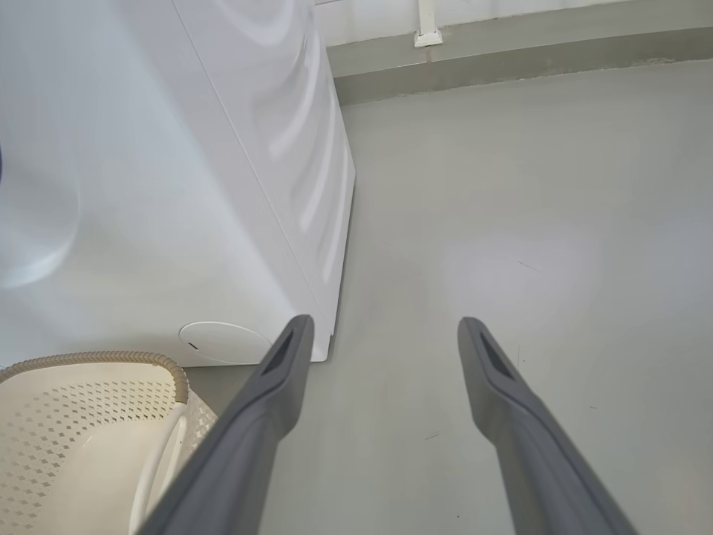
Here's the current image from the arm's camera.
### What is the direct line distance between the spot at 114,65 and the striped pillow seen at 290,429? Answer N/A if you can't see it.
N/A

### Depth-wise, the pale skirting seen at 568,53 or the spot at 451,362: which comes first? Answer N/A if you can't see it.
The spot at 451,362, by the look of it.

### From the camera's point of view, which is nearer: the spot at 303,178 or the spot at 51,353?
That's the spot at 303,178.

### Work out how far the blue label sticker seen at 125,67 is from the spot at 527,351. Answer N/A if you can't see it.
N/A

